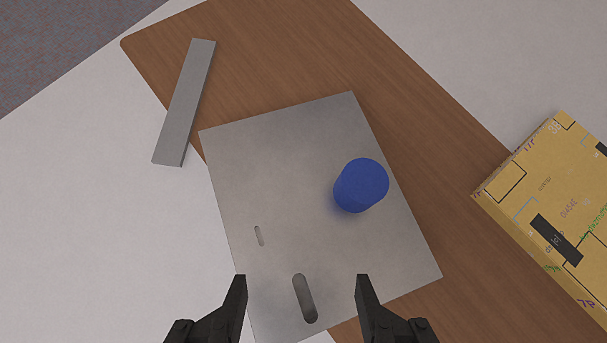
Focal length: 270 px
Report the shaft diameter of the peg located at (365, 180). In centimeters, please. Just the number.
4
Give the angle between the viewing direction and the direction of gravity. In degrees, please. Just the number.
20
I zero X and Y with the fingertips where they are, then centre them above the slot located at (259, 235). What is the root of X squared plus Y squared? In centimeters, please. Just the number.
4
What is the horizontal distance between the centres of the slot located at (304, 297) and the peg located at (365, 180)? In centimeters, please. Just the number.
10
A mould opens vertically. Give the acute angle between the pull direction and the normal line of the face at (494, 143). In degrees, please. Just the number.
0
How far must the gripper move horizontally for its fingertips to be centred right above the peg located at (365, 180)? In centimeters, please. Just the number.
9
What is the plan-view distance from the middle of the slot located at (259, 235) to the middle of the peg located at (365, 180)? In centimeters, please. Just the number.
9
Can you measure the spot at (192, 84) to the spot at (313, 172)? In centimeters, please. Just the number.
17
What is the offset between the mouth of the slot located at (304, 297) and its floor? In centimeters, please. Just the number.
2
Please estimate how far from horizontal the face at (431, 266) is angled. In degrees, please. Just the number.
0
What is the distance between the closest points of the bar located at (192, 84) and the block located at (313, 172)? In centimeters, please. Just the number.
2
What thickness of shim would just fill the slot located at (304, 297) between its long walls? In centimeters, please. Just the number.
1
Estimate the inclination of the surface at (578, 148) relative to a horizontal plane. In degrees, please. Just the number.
0
